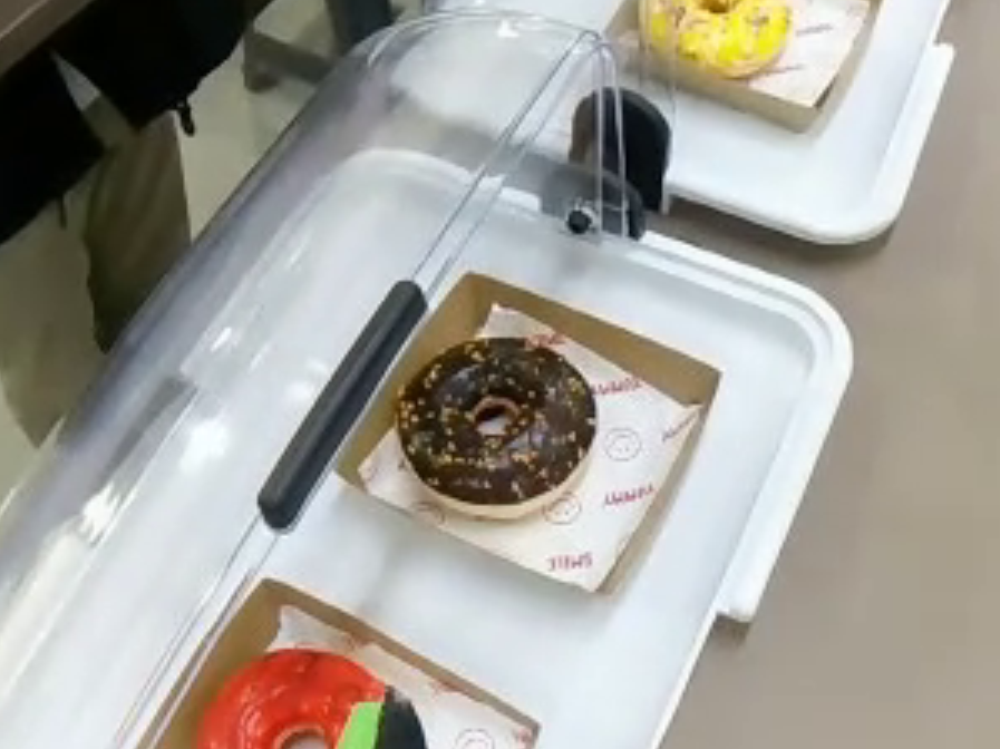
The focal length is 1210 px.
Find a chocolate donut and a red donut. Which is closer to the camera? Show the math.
Chocolate donut: at (500, 419), depth ≈ 56.8 cm
Red donut: at (292, 693), depth ≈ 48.3 cm
Comparison: 48.3 < 56.8
Answer: red donut
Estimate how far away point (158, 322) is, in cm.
44.7
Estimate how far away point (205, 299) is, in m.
0.445
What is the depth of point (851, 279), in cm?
65.5
